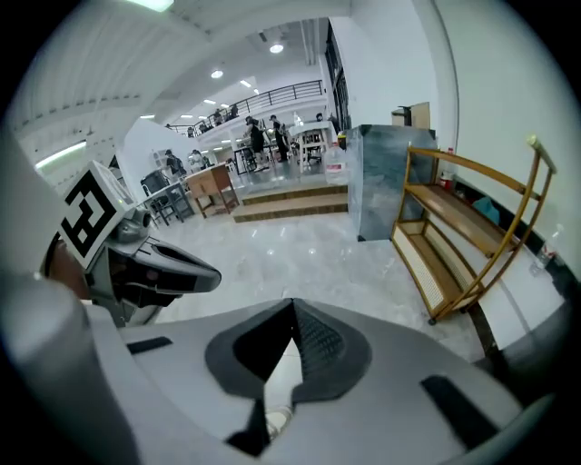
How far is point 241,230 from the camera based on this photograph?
5.239 ft

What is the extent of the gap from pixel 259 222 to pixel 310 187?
0.823 metres

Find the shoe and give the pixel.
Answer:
(278,420)

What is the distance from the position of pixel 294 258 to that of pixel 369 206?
66.8 cm

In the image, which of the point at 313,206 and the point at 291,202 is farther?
the point at 291,202

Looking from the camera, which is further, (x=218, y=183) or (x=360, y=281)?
(x=218, y=183)

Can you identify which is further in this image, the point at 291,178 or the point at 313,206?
the point at 291,178

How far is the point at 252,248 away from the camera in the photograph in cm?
124.7

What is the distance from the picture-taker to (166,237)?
78.58 inches

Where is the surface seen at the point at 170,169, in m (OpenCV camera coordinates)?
(-4.414, -2.169, 3.733)

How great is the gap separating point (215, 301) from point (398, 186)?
145.6 cm

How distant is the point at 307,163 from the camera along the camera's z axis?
311.4cm

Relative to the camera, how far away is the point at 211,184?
191.8 cm

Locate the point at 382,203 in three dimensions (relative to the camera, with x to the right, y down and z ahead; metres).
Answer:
(0.622, -0.178, 0.847)

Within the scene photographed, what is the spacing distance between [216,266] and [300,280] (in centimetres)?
77.7

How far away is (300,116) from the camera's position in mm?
4862

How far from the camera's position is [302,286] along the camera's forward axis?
2.671 feet

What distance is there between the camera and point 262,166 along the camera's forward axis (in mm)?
3988
